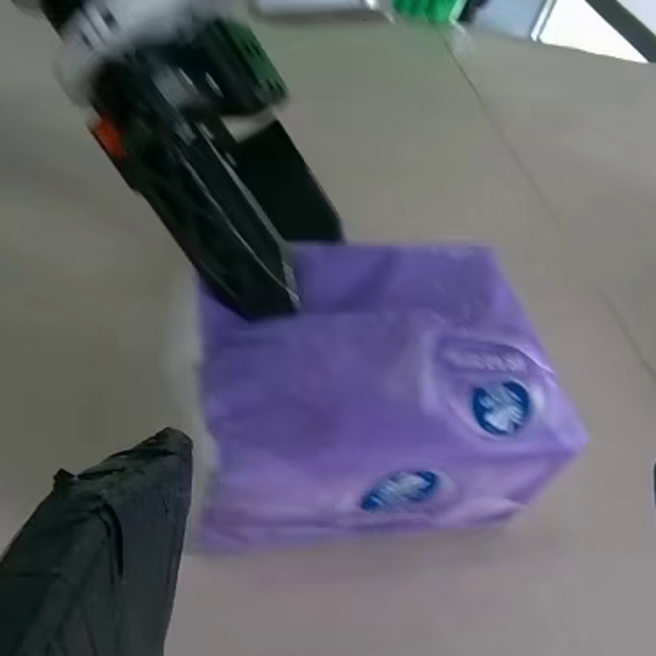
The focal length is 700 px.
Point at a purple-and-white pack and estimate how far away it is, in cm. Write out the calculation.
Pixel: (401, 405)
Opposite edges: (205, 402), (554, 373)
Span in the image = √((554 − 205)² + (402 − 373)²) = 350 px
Physical span ≈ 11.1 cm
Distance from the camera = focal length × physical span / span in the image = 700 × 11.1 / 350 = 22.2 cm
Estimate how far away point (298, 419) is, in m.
0.198
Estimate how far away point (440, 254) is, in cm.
24.5
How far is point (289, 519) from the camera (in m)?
0.216
